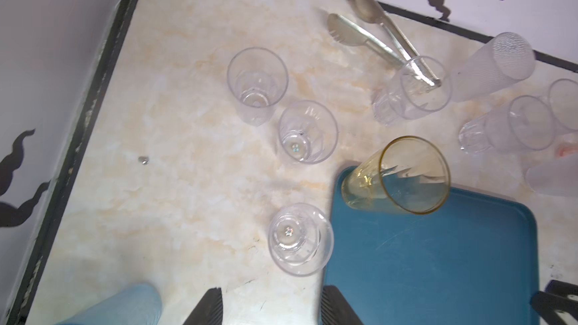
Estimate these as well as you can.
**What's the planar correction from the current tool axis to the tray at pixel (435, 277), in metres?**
Go 0.27 m right and 0.22 m down.

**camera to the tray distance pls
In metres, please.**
About 0.37 m from the camera.

